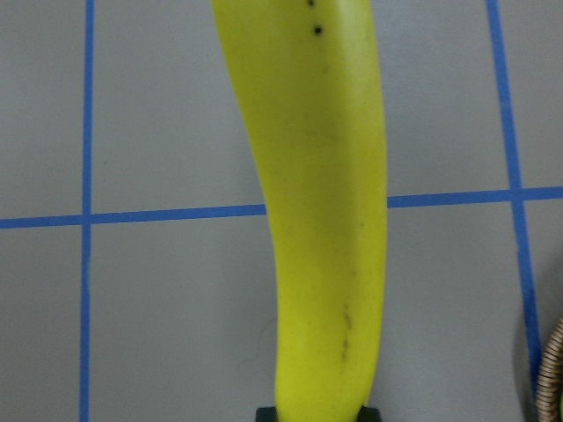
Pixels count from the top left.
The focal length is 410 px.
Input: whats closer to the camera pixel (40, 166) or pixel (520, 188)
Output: pixel (520, 188)
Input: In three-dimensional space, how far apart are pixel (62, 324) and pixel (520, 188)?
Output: ~0.448 meters
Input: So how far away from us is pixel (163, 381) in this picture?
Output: ~0.382 meters
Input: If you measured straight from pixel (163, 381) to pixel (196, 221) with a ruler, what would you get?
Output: ~0.154 meters
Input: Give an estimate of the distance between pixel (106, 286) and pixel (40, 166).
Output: ~0.149 meters
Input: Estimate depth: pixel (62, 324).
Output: ~0.405 meters
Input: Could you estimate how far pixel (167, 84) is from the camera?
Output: ~0.412 meters
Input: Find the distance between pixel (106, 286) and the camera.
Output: ~0.401 meters
